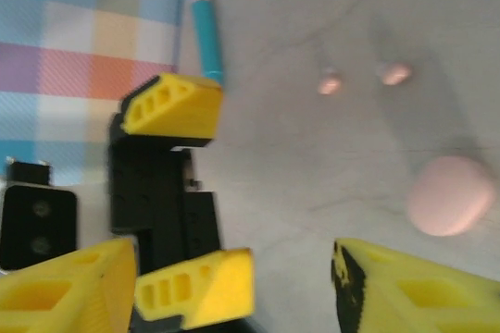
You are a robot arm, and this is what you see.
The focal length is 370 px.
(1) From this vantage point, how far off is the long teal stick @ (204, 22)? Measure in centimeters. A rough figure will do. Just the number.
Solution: 59
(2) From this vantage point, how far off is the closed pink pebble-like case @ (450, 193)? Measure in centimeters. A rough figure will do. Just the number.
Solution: 26
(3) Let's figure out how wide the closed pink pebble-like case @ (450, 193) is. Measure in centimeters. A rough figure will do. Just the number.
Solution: 6
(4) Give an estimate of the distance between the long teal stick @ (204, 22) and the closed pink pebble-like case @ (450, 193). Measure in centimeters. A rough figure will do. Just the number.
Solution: 43
